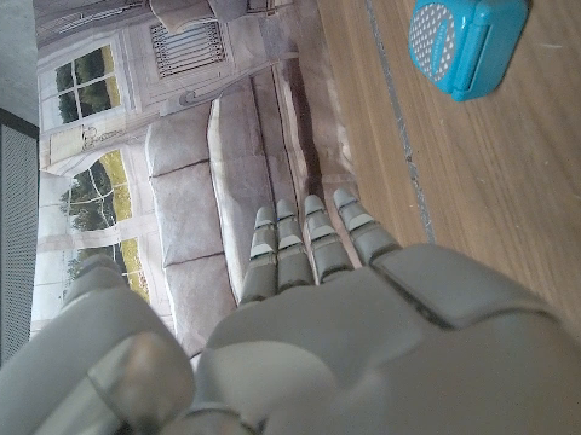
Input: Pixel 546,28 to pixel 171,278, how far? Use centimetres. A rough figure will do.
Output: ~60 centimetres
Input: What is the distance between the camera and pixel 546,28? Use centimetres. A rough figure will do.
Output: 16 centimetres from the camera.
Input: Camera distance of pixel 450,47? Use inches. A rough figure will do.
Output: Looks like 7 inches.
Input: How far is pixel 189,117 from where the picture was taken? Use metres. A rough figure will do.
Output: It's about 0.61 metres away.
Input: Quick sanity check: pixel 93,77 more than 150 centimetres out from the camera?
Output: no
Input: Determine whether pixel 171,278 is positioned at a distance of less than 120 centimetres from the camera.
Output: yes
